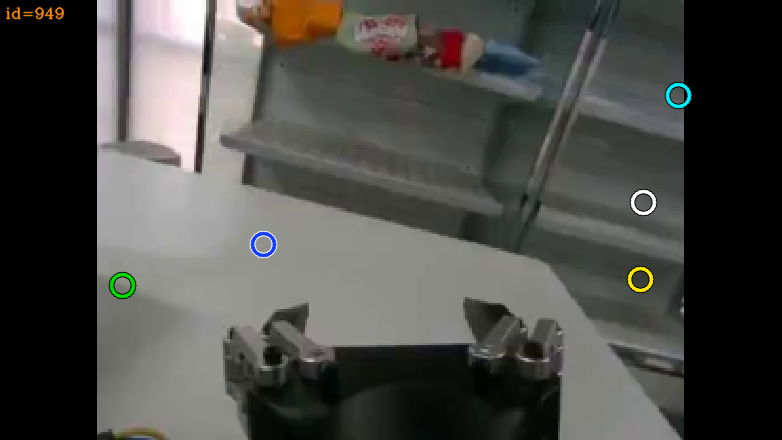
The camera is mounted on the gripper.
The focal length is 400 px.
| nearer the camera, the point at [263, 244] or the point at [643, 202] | point at [263, 244] |
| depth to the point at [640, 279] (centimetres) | 163 |
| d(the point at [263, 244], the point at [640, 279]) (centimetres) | 164 |
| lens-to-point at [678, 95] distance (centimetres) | 149 |
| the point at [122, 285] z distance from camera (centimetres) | 37 |
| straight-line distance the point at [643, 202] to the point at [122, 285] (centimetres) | 177 |
